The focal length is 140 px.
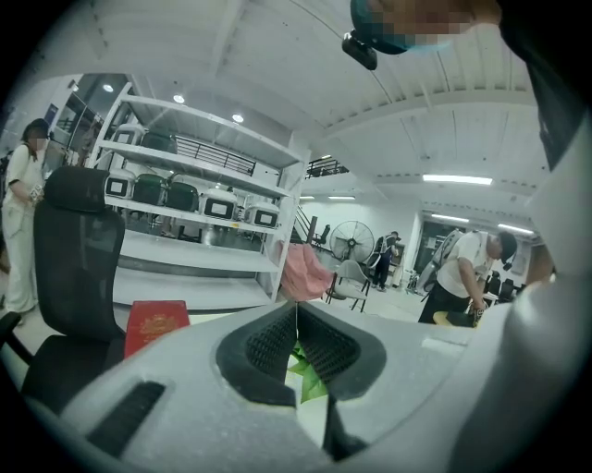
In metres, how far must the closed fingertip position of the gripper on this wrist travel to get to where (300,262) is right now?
2.033

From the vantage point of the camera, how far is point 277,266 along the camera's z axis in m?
1.604

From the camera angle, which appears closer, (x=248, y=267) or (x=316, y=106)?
(x=248, y=267)

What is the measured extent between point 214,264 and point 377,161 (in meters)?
3.527

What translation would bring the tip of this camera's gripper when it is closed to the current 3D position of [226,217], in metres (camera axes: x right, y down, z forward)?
(-0.615, -0.191, 1.015)

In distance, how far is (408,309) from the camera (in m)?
2.308

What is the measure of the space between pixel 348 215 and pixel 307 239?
1.792 metres

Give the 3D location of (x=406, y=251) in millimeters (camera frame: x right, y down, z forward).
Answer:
(3340, 557, 3595)

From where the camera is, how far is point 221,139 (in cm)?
125.1

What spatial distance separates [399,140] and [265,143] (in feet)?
7.324

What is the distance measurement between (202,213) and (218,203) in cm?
16.4

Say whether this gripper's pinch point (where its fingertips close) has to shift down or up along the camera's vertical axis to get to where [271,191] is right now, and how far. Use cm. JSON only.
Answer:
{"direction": "up", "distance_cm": 50.5}

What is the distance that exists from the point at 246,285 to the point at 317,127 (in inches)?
110.75

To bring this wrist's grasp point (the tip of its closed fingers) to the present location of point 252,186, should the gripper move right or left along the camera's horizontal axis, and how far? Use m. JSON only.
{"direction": "left", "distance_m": 0.464}

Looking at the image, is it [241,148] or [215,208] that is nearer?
[215,208]

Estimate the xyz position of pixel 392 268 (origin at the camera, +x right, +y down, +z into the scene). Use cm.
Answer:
(292.6, 106.7, 371.1)

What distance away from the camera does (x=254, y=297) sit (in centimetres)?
163.0

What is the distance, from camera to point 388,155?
7.614 ft

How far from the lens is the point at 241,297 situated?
1.562 meters

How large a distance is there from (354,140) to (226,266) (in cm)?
292.6

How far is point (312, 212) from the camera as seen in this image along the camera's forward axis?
6214 mm

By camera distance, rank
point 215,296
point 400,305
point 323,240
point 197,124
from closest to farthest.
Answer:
point 197,124
point 215,296
point 400,305
point 323,240

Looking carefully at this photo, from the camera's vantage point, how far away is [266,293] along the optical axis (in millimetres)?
1821

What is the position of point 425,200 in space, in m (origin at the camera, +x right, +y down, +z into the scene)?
(4.165, -1.091, 3.527)

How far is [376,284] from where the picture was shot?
11.679ft

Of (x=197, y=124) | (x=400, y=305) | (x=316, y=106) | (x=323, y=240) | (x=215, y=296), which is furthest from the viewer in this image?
(x=323, y=240)

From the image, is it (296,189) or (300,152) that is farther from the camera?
(300,152)
